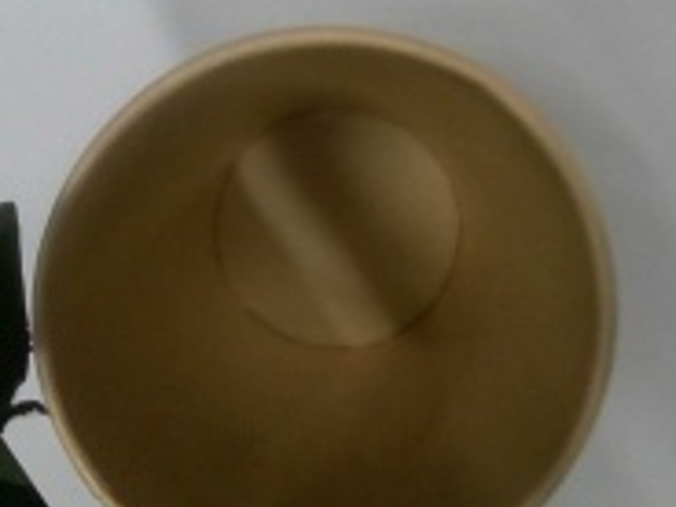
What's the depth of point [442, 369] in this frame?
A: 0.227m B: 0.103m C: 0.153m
C: 0.153m
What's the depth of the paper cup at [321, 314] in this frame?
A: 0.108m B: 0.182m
B: 0.182m
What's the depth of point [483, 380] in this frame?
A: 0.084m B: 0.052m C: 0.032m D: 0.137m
D: 0.137m
